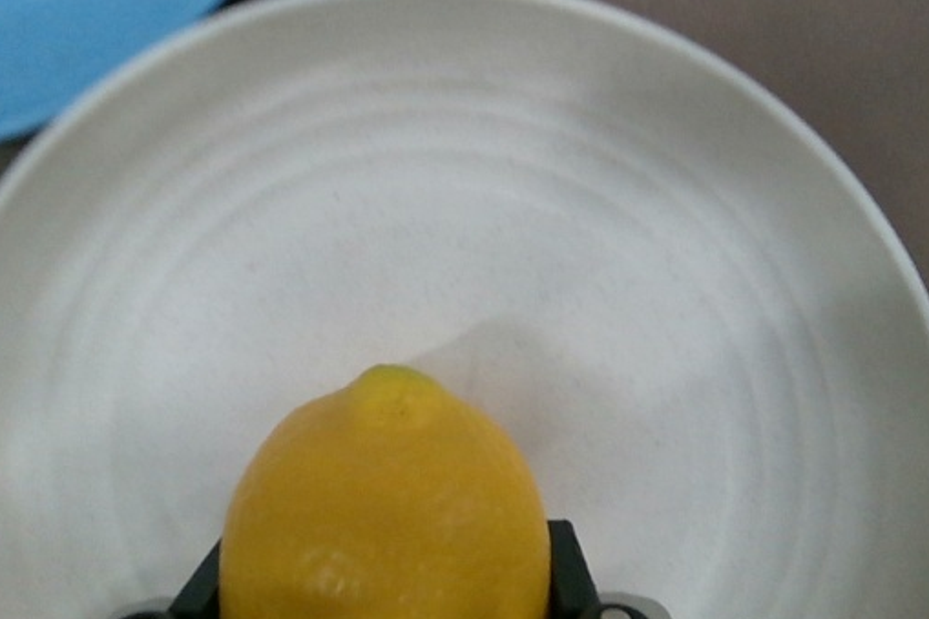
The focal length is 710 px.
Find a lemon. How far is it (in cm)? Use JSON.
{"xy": [387, 556], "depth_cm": 11.1}
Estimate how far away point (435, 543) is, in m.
0.11
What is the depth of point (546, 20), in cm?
13.0
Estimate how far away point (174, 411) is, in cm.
16.9
